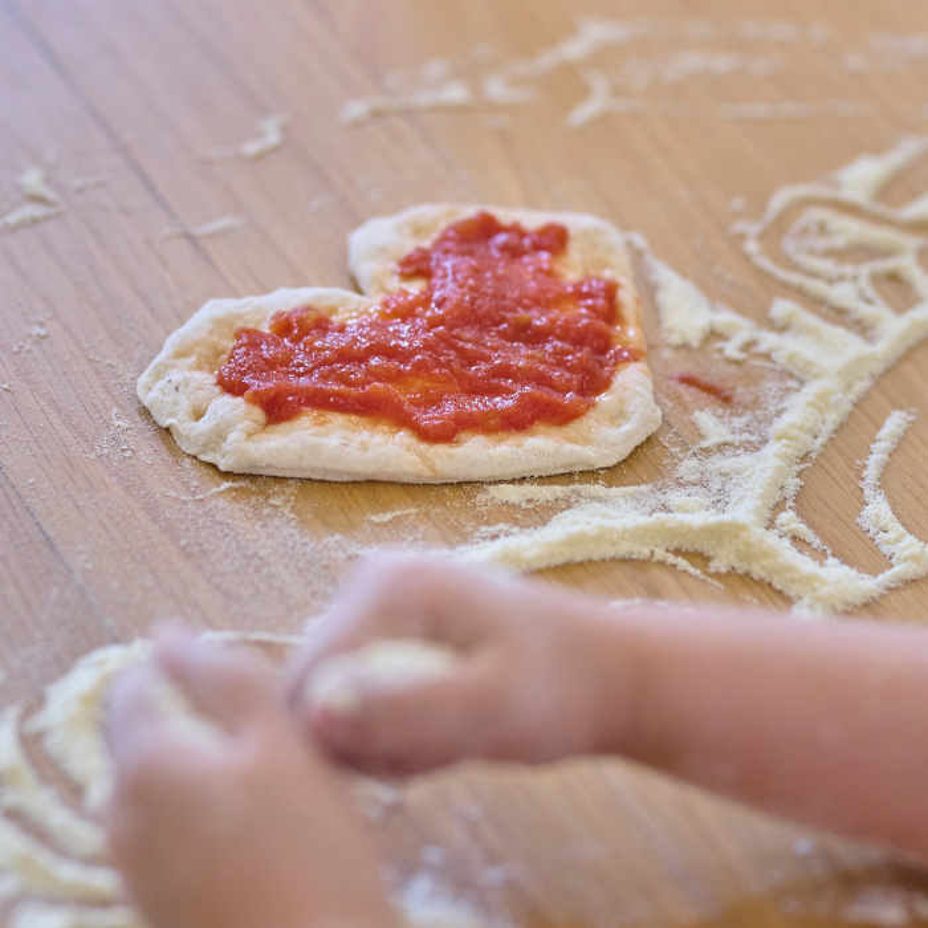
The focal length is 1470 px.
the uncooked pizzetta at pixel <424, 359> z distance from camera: 0.406 m.
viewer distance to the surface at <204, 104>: 0.487 m.
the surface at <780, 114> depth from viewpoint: 0.520 m.
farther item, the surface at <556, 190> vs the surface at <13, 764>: The surface at <556, 190>.
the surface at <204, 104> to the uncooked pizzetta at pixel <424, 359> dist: 0.142 m.
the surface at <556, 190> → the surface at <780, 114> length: 0.097 m.
